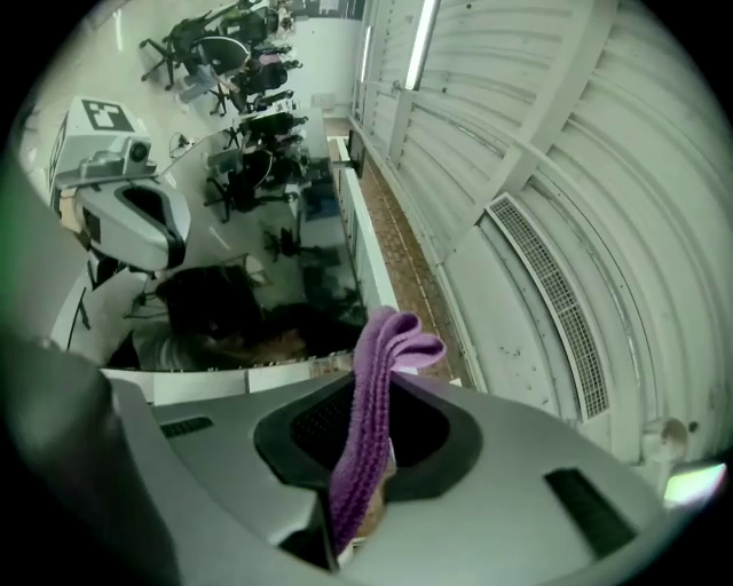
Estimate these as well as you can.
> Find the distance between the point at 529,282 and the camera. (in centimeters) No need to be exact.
about 70 cm
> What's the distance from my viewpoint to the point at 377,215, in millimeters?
about 1727 mm
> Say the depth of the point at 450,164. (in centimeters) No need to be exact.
about 138 cm
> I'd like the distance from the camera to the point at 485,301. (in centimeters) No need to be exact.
about 96 cm
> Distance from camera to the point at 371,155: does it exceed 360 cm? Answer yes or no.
no
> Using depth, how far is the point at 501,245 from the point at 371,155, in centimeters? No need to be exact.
about 273 cm
